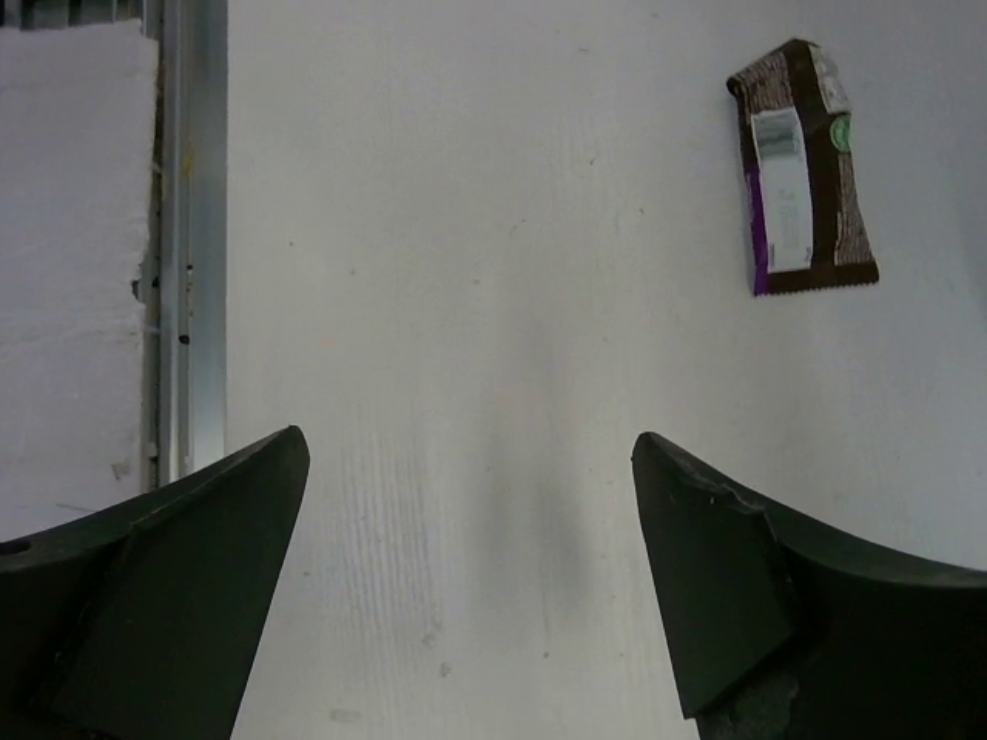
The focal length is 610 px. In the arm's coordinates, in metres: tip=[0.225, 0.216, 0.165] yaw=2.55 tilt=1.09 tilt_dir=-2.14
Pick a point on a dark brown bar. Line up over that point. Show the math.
Dark brown bar: at (802, 170)
Going straight down, the gripper lands at: (493, 475)
Offset right in the image: about 0.150 m
Offset up in the image: about 0.145 m
Image right, in the arm's axes = (cos(yaw), sin(yaw)) = (cos(2.55), sin(2.55)) = (-0.830, 0.558)
Image up, in the arm's axes = (-sin(yaw), cos(yaw)) = (-0.558, -0.830)
Move = offset right * image right + offset up * image up = 0.150 * (-0.830, 0.558) + 0.145 * (-0.558, -0.830) = (-0.205, -0.037) m
Goal = tip + move = (0.225, 0.216) + (-0.205, -0.037) = (0.020, 0.179) m
Length of the move = sqrt((-0.205)^2 + (-0.037)^2) = 0.208 m
Lined up already (within 0.02 m)? 0.208 >= 0.02, so no
